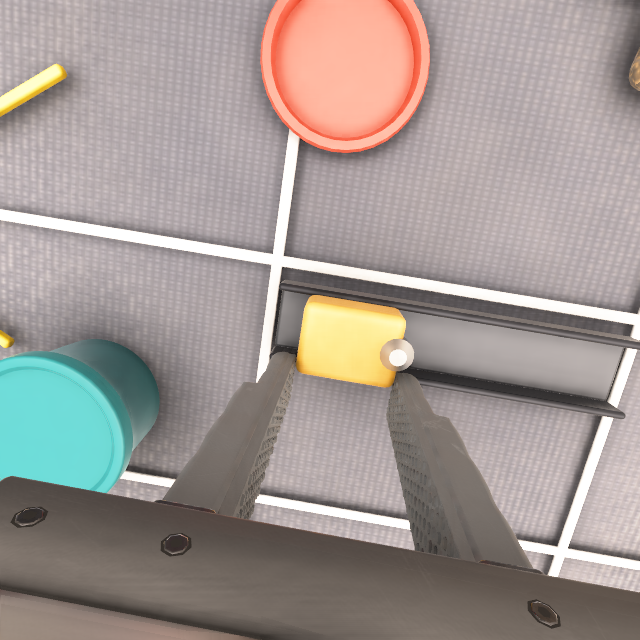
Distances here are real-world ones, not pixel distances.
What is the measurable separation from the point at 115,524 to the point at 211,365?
7.17 inches

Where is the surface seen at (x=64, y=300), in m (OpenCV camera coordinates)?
(-0.151, -0.012, 0.242)

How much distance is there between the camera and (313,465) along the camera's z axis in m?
0.257

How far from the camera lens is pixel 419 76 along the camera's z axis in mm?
198

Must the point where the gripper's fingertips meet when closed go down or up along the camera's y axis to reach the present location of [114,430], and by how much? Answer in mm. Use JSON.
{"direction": "down", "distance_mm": 21}

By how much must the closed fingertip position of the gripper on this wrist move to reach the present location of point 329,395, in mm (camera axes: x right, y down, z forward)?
(-5, 13, 41)

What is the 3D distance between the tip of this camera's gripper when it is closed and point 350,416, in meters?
0.051

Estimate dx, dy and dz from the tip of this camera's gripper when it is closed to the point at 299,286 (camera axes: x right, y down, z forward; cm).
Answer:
(-2.1, -5.0, 0.3)

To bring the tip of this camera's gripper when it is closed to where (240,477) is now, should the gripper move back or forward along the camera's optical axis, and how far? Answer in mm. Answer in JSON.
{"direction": "back", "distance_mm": 103}

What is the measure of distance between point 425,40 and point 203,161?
0.125 metres

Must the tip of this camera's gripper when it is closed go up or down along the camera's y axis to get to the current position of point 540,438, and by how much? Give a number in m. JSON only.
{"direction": "down", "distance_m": 0.038}

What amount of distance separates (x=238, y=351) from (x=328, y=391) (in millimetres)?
59

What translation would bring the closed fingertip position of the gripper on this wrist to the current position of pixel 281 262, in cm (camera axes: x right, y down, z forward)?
(-3.2, -6.4, 1.9)

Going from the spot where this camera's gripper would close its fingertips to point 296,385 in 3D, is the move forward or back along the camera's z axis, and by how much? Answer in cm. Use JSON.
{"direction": "forward", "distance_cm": 4.1}

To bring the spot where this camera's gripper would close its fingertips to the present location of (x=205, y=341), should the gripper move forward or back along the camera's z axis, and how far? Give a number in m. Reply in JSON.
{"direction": "forward", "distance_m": 0.038}

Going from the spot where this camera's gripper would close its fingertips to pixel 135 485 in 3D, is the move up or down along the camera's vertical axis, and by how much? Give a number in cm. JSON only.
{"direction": "down", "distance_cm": 7.6}

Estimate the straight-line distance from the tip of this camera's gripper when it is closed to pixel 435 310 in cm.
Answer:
6.1

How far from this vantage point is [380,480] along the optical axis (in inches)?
10.11

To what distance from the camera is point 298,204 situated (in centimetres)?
22.3

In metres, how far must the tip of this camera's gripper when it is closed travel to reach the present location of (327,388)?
0.041
